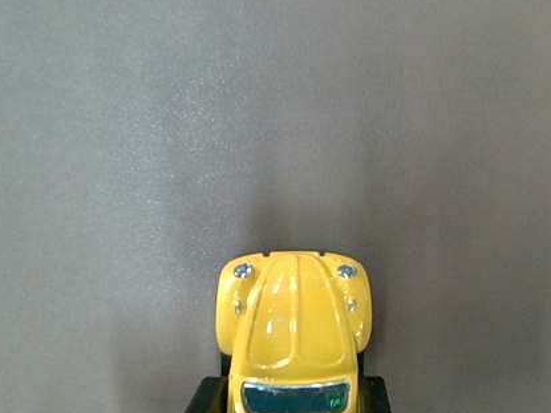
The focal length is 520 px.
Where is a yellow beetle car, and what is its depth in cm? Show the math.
Location: (295, 310)
Opposite edges: (229, 387), (357, 387)
Apparent span = 357 − 229 = 128 px
Physical span ≈ 3.3 cm
Distance = focal length × physical span / apparent span = 520 × 3.3 / 128 = 13.4 cm
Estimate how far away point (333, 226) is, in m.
0.169
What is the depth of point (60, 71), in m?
0.162
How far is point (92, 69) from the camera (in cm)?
16.3
